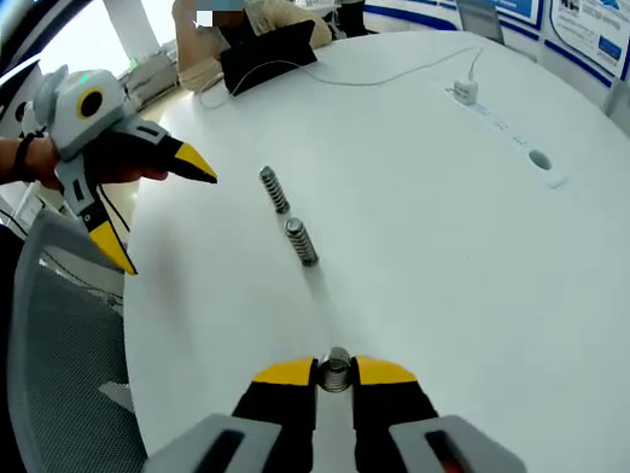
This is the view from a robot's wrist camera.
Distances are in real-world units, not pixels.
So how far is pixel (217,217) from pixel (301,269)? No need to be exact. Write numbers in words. Thirteen centimetres.
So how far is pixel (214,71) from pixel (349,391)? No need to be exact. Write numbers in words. Seventy-five centimetres.
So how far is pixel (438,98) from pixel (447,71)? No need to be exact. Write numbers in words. Fifteen centimetres.
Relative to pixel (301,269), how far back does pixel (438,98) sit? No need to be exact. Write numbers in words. Twelve centimetres.
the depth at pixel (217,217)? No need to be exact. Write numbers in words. Twenty-nine centimetres.
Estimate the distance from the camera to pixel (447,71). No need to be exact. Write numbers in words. Forty-one centimetres.
